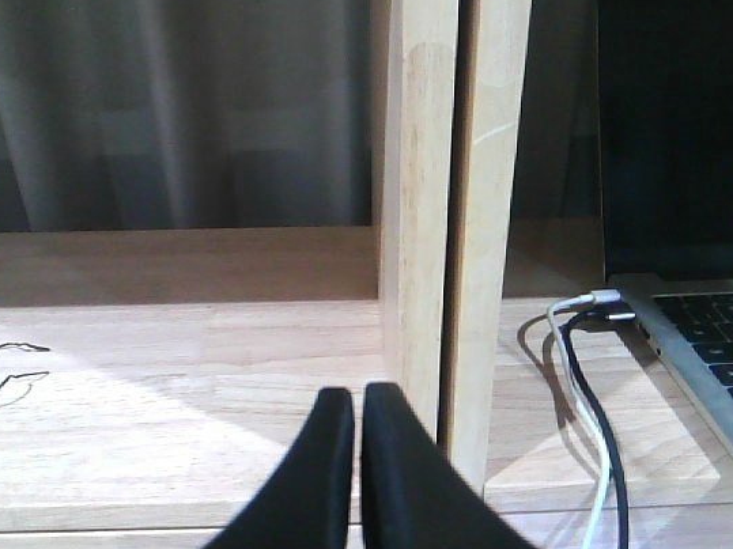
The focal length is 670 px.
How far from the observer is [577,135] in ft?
1.984

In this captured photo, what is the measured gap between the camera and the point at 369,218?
0.648m

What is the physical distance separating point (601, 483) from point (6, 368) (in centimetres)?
33.1

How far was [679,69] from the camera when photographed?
451 mm

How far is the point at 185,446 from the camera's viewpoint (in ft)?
1.105

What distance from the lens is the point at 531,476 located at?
0.323 metres

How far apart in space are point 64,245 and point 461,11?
429mm

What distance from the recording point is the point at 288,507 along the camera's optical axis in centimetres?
7.9

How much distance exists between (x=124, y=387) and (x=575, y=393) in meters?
0.246

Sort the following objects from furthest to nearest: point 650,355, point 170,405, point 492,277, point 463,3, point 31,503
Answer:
1. point 650,355
2. point 170,405
3. point 31,503
4. point 492,277
5. point 463,3

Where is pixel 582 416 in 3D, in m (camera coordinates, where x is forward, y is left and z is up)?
(0.341, -0.108, -0.071)

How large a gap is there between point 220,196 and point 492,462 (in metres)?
0.403

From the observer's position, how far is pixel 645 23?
44.5 cm

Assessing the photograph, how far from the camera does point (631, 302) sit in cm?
43.2

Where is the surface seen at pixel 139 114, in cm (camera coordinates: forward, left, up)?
(60.1, 20.3, 14.3)

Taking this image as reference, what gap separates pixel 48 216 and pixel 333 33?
1.021ft

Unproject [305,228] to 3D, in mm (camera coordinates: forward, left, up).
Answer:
(568, 51, 38)

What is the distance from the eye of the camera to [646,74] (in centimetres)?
45.2

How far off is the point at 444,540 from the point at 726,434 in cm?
31.0

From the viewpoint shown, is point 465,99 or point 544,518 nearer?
point 465,99

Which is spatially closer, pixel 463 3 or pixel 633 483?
pixel 463 3

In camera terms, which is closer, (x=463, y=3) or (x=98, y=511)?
(x=463, y=3)

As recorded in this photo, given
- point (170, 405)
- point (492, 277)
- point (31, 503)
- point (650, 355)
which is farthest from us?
point (650, 355)
